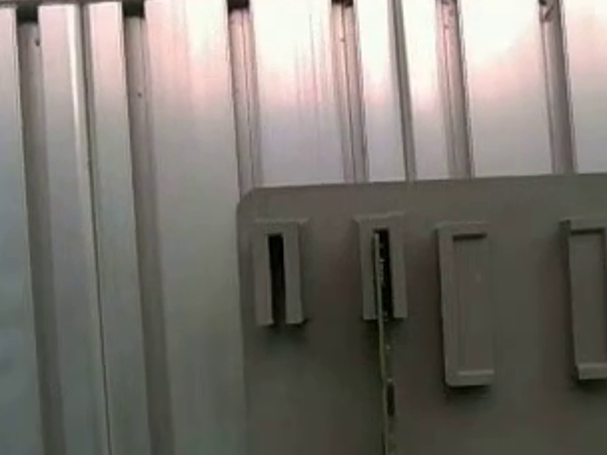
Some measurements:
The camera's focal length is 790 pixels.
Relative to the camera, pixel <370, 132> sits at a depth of 0.301 meters.
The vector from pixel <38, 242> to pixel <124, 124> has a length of 0.055 meters.
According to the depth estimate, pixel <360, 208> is 0.291 meters from the camera.
